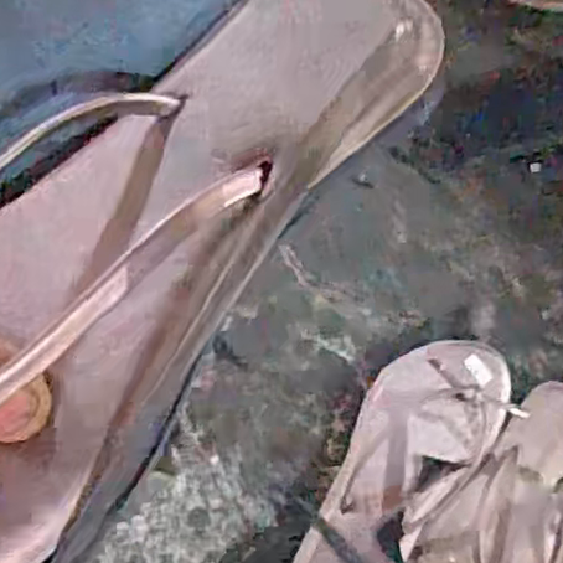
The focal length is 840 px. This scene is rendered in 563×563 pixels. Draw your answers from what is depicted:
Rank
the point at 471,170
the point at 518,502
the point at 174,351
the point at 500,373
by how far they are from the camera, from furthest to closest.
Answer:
the point at 471,170
the point at 500,373
the point at 518,502
the point at 174,351

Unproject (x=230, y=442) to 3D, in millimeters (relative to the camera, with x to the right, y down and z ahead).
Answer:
(-39, 122, 630)

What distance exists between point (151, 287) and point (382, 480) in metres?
0.383

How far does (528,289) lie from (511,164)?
0.392 feet

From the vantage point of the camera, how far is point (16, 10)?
29.9 cm

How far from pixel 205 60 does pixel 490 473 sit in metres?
0.413

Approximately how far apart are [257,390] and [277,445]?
0.154 feet

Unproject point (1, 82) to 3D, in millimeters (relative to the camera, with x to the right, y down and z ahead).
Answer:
(-94, -66, 297)

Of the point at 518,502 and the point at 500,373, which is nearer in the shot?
the point at 518,502

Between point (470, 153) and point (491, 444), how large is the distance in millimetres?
274

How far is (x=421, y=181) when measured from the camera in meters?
0.731

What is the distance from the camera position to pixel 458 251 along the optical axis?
27.90 inches

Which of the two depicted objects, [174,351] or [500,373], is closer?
[174,351]

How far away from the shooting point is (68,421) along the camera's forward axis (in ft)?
0.808

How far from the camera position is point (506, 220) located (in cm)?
72.1

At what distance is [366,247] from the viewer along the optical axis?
70.2cm

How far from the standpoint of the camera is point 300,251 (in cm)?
68.9

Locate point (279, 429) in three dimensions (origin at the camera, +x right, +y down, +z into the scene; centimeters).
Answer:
(-0.1, 11.3, 63.3)

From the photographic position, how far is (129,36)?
0.291 metres

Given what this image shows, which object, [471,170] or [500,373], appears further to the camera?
[471,170]

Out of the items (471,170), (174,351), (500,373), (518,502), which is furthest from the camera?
(471,170)

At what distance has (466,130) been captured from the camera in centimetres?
75.9

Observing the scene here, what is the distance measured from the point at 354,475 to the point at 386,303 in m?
0.158
